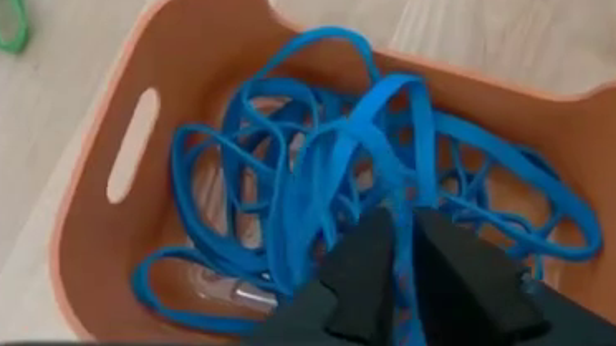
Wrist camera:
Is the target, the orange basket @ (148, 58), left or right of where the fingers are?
I'd say left.
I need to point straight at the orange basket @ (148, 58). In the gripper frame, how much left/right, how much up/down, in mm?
Go 65 mm to the left and 28 mm up.
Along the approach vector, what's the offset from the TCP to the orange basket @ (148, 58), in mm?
Estimated 47 mm.
